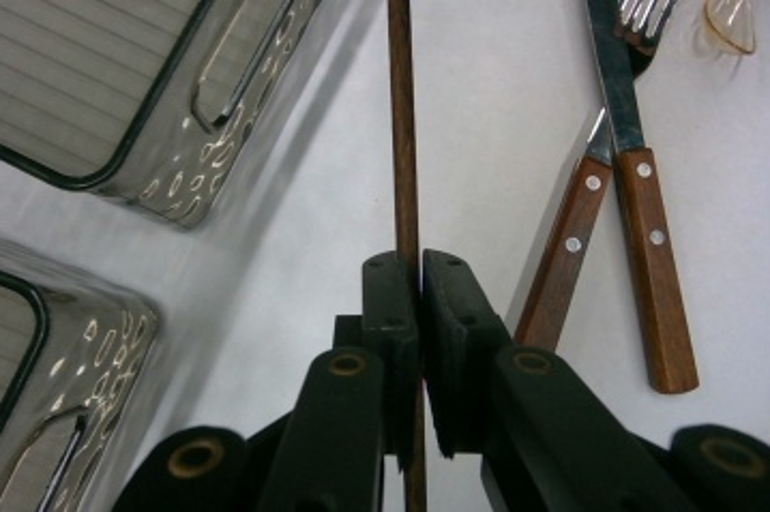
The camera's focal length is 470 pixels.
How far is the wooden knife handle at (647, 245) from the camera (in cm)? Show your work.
Physical size ≈ 9.7 cm
Opposite edges: (629, 150), (676, 392)
Apparent size = sqrt((676 - 629)^2 + (392 - 150)^2) = 247 px
Distance from the camera = focal length * physical size / apparent size = 470 * 9.7 / 247 = 18.5 cm
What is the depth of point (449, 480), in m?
0.181
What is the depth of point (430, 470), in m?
0.181
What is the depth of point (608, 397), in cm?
18.7
